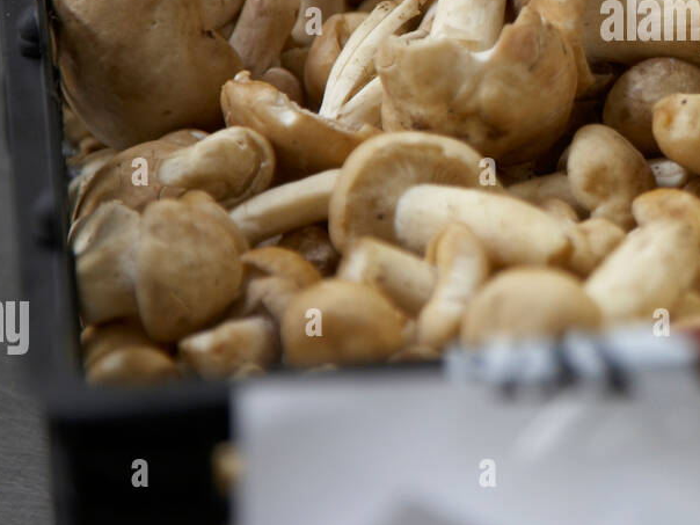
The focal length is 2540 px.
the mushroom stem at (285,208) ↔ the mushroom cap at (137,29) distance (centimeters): 6.6
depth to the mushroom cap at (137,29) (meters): 0.659
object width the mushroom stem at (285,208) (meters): 0.011
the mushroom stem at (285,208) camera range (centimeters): 63.5
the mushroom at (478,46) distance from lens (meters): 0.622
